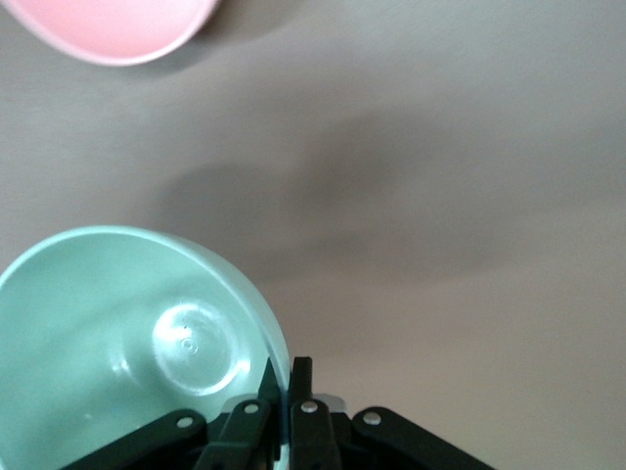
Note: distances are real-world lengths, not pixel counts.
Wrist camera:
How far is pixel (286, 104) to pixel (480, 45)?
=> It comes to 4.8 inches.
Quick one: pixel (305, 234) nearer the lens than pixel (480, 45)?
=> no
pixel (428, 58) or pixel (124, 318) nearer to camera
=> Pixel (124, 318) is the nearer one.
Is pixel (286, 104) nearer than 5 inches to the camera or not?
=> no
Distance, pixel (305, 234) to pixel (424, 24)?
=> The distance is about 6.3 inches.
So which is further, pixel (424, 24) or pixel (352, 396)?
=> Pixel (352, 396) is further.
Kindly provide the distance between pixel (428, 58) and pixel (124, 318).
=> Around 8.9 inches.
